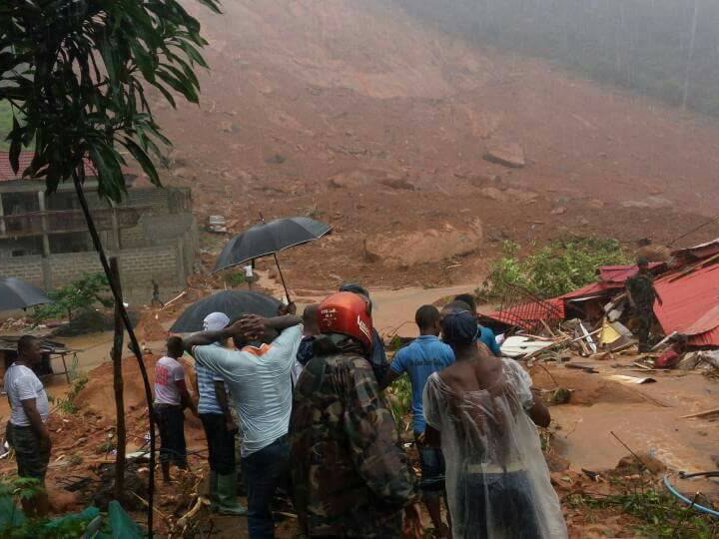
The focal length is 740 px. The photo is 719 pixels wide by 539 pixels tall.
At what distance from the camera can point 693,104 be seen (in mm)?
58870

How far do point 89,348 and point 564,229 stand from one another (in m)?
20.1

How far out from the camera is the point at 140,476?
591cm

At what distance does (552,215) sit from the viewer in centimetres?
3338

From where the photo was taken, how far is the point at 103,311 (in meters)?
22.3

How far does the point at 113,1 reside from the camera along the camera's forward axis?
272cm

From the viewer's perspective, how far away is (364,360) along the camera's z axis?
9.30 feet

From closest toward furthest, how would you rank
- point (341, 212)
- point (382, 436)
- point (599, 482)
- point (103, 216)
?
point (382, 436), point (599, 482), point (103, 216), point (341, 212)

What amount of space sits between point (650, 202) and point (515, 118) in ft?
49.9

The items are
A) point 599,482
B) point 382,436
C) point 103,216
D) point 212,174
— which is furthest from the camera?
point 212,174

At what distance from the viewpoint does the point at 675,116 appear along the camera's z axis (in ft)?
186

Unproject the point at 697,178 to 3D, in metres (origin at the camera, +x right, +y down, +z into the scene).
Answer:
(20.83, -5.63, 45.90)

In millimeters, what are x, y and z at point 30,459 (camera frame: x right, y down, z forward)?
(-2321, 1342, 5150)

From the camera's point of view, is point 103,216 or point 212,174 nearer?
point 103,216

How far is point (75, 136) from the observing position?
300 cm

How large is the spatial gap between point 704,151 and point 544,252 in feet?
109

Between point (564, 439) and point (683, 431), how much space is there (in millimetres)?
1200

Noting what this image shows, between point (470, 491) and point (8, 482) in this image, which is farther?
point (8, 482)

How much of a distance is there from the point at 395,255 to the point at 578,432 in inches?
744

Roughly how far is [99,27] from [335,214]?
30.0m

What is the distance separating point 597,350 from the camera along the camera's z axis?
41.0 feet

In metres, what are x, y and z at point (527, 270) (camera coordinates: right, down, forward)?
(4.48, 0.04, 19.73)

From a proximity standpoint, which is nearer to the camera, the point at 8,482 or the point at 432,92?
the point at 8,482
